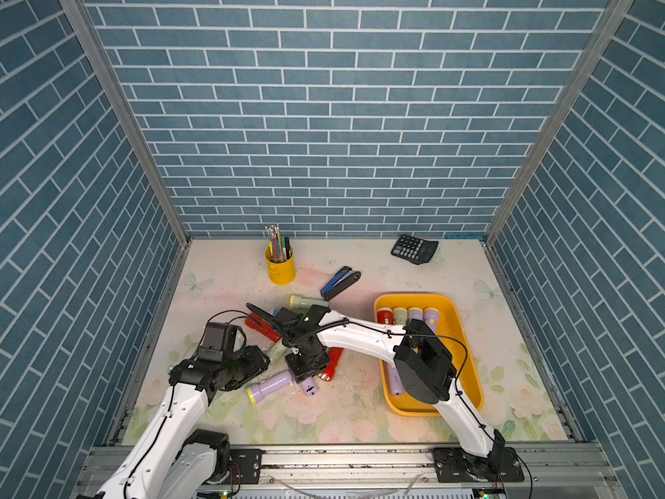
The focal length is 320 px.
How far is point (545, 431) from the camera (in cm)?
81.0
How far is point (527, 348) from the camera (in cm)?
96.0
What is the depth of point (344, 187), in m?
1.108
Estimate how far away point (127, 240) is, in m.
0.925
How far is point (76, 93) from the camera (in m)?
0.742
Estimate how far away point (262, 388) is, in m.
0.839
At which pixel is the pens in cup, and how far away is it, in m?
(279, 250), 1.054 m
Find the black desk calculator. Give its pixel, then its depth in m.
(416, 251), 1.175 m
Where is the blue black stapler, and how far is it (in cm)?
(346, 276), 109.3 cm
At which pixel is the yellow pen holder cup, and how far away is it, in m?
(281, 273), 1.053 m
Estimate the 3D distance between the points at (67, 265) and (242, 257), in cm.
55.4
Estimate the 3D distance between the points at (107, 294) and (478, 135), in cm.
113.5
